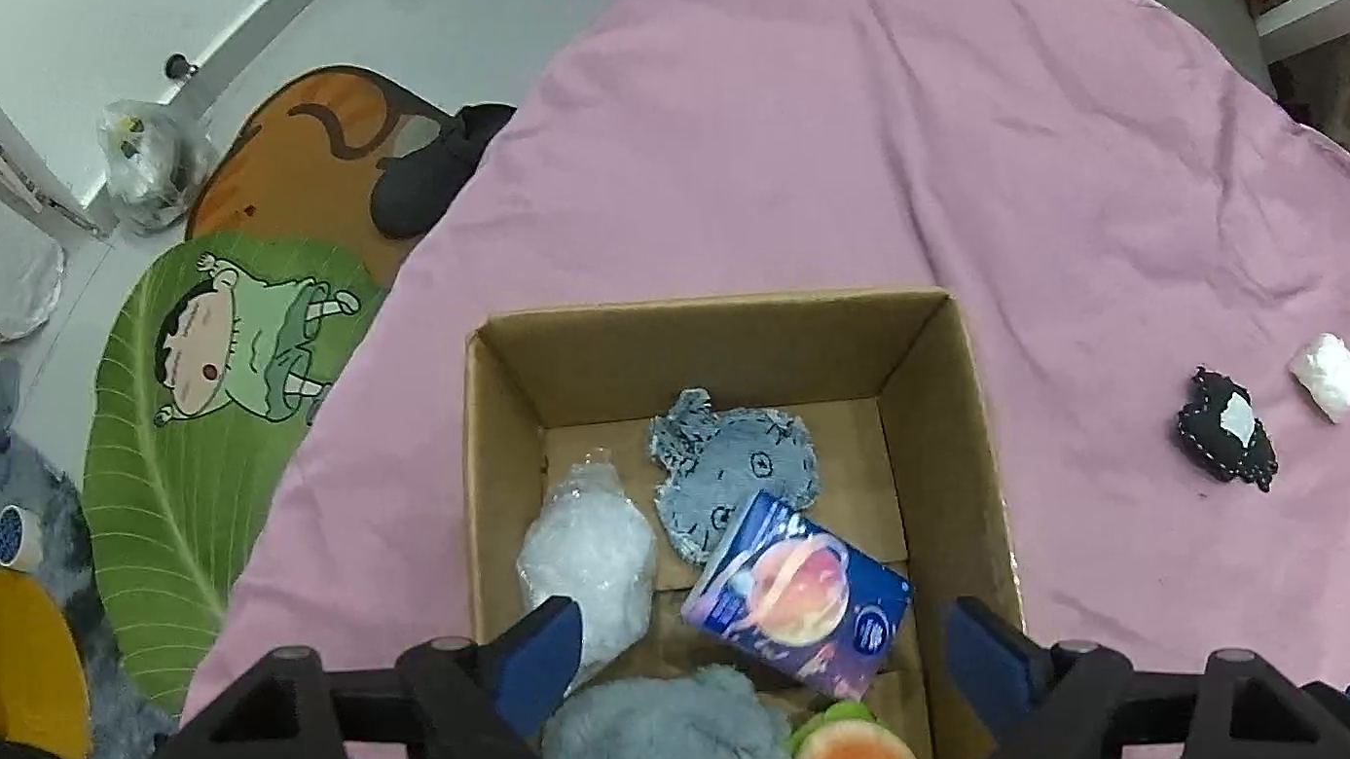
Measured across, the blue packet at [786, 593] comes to 5.0 centimetres.
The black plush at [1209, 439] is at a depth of 31.4 centimetres.
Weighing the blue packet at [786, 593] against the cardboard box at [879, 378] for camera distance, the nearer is the blue packet.
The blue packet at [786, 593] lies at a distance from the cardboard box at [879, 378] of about 9.3 centimetres.
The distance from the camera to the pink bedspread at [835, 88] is 36.0 centimetres.
